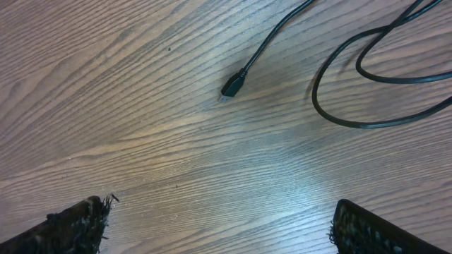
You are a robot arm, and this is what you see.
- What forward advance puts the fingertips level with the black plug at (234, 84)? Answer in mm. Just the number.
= 182
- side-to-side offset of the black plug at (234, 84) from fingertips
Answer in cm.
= 1.1 to the right
